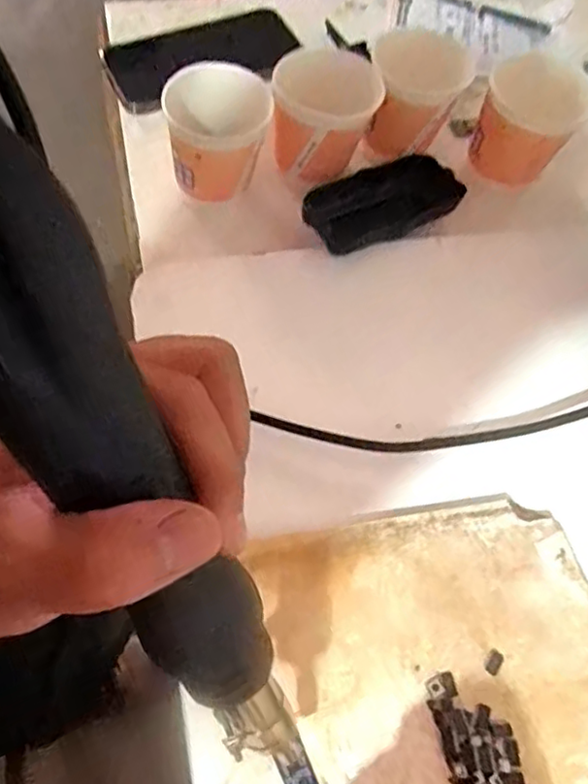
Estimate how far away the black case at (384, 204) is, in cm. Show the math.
Endpoints: (308, 225), (458, 180)
Physical size ≈ 11.0 cm
Size in the image = √((458 − 308)² + (225 − 180)²) = 157 px
Focal length ≈ 620 px
Distance = focal length × physical size ÷ size in the image = 620 × 11.0 ÷ 157 = 43.4 cm
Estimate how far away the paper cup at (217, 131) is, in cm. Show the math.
Endpoints: (214, 61), (214, 202)
Physical size ≈ 9.6 cm
Size in the image = 202 − 61 = 141 px
Distance = focal length × physical size ÷ size in the image = 620 × 9.6 ÷ 141 = 42.2 cm
